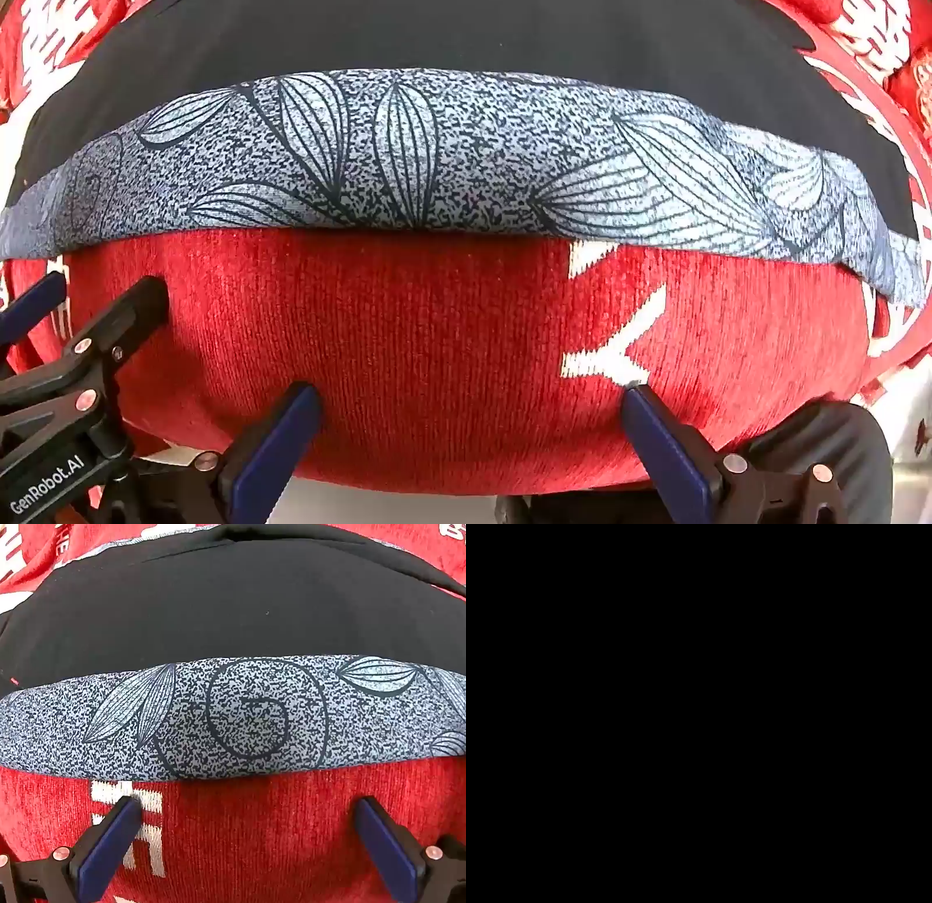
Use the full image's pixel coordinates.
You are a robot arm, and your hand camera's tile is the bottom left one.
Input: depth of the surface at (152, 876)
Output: 3.7 inches
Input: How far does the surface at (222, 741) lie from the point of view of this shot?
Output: 4.1 inches
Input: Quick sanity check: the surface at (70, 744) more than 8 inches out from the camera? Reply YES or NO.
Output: NO
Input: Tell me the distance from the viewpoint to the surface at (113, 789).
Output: 4.1 inches
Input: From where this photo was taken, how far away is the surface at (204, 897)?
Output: 3.7 inches
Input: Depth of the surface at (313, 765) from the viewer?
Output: 4.0 inches
